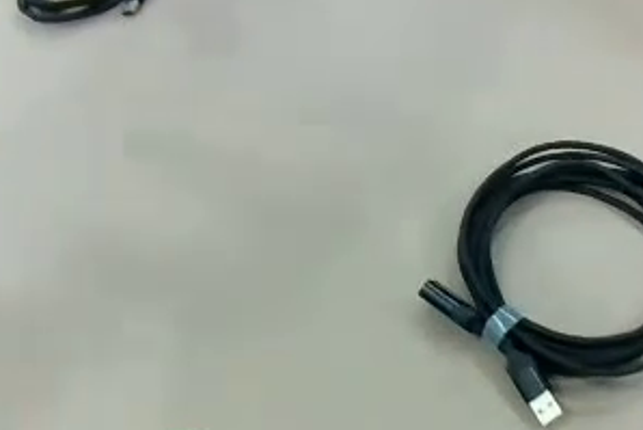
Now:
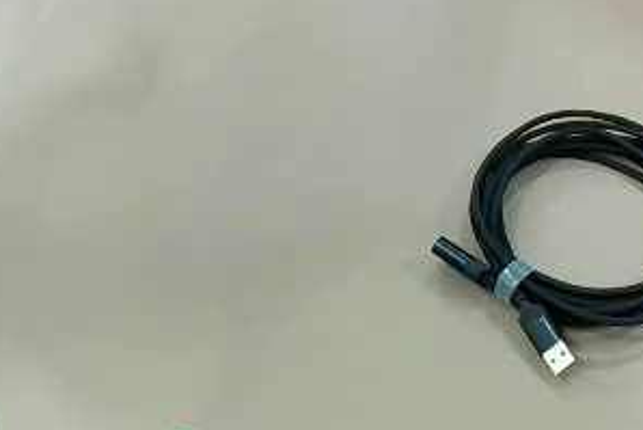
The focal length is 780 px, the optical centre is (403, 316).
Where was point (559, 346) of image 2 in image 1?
[547, 396]
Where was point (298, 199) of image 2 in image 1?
[283, 232]
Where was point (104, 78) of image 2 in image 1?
[84, 95]
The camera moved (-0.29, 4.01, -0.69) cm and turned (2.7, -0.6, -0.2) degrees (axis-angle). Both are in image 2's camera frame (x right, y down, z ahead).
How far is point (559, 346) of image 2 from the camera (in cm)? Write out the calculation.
In image 1: (547, 396)
Lens distortion: small
With the camera's turn undone = (547, 396) rotated by (-2.7, 0.6, 0.2) degrees = (556, 434)
Shift in y = 434 - 346 = 88 px
Pixels from centre = 434 - 316 = 118 px
Depth = (focal length * move down - pixels from centre * move ahead) / shift = (780 * 4.01 - 118 * (-0.69)) / 88 = (3127.8 - (-81.42)) / 88 = 3209.22 / 88 = 36.5 cm
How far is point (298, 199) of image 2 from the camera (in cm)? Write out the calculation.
In image 1: (283, 232)
Lens distortion: small
With the camera's turn undone = (283, 232) rotated by (-2.7, 0.6, 0.2) degrees = (292, 269)
Shift in y = 269 - 199 = 70 px
Pixels from centre = 269 - 316 = -47 px
Depth = (focal length * move down - pixels from centre * move ahead) / shift = (780 * 4.01 - (-47) * (-0.69)) / 70 = (3127.8 - 32.43) / 70 = 3095.37 / 70 = 44.2 cm
